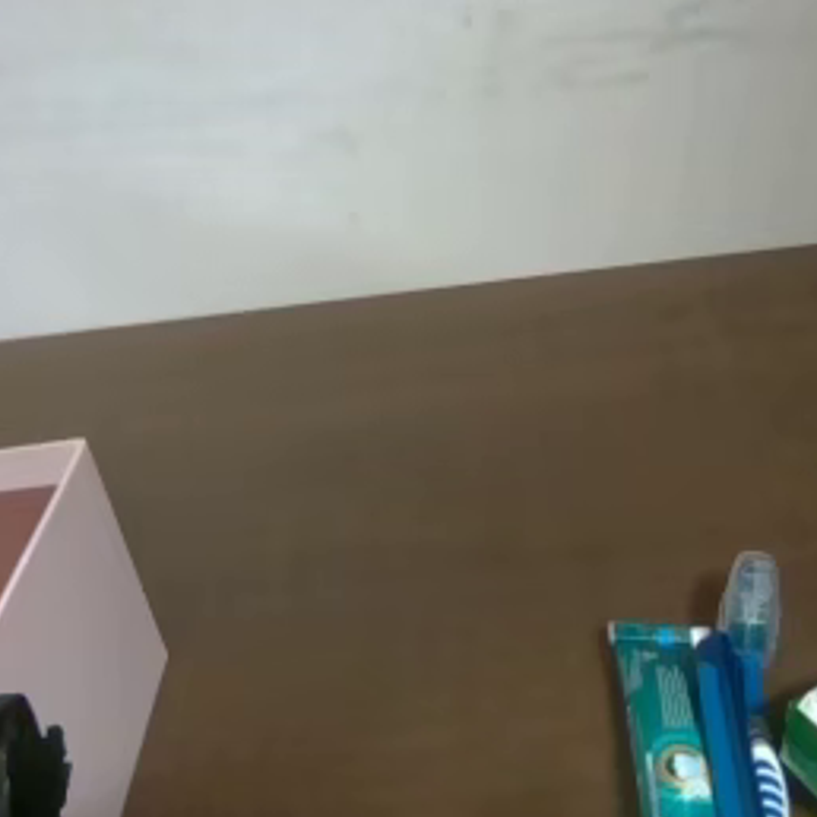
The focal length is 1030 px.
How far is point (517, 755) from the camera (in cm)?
31.2
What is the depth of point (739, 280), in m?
0.599
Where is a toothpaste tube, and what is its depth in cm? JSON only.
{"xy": [657, 647], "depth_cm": 32.8}
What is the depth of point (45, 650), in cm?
27.3
